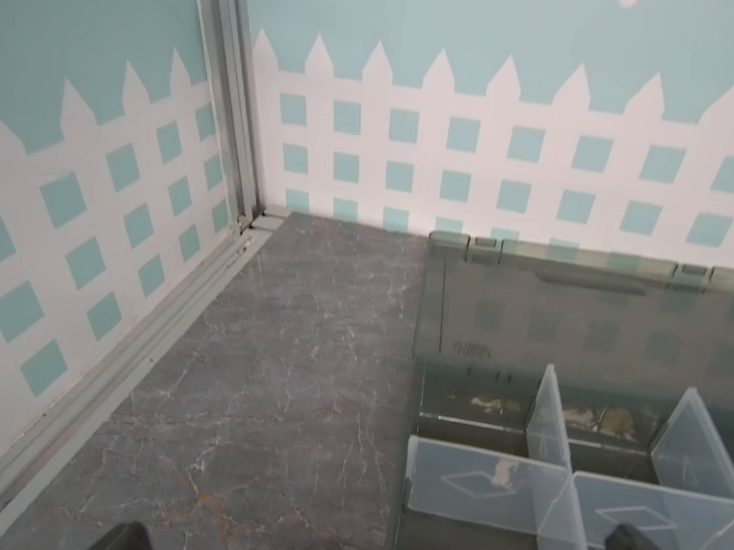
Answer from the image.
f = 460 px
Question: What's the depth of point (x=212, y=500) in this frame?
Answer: 9.6 inches

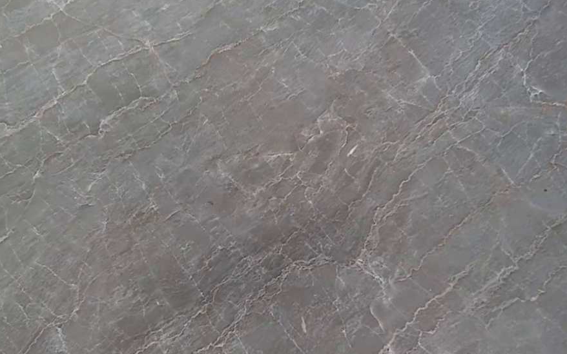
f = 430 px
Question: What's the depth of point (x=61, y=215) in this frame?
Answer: 10.0 inches

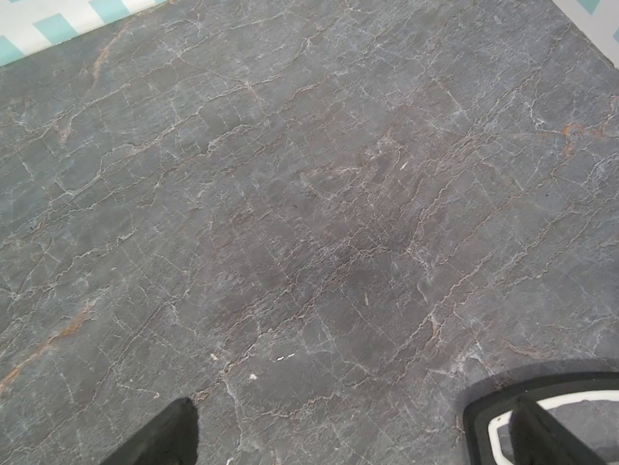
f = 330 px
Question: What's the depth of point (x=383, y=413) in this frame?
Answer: 7.6 inches

